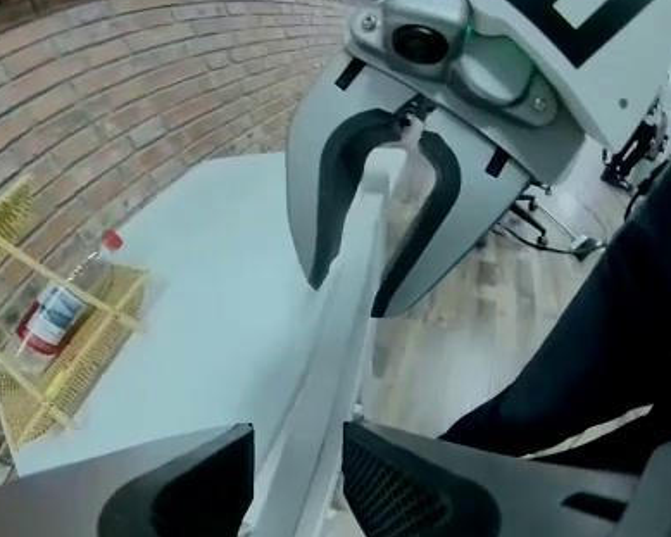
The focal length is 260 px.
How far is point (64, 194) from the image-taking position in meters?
0.37

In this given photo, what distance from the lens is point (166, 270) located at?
13.74 inches

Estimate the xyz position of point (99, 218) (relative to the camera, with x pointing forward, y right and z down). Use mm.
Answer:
(456, -534, -131)

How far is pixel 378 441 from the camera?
0.275 ft

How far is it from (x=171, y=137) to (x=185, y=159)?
0.252 feet

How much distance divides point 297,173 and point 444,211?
6.9 centimetres

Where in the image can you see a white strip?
(337, 315)

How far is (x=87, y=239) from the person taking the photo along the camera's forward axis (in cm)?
43.4

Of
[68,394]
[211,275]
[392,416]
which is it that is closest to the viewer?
[68,394]

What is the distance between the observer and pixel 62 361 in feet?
0.71

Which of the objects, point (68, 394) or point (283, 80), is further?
point (283, 80)

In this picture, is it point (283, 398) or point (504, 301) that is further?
point (504, 301)

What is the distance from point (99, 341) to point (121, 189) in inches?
18.78

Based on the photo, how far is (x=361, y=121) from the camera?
10.7 centimetres

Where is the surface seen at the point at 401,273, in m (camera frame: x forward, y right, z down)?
(0.126, 0.032, 0.002)

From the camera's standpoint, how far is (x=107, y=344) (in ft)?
0.72

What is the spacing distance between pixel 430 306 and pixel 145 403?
1.11 metres

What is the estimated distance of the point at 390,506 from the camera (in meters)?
0.06
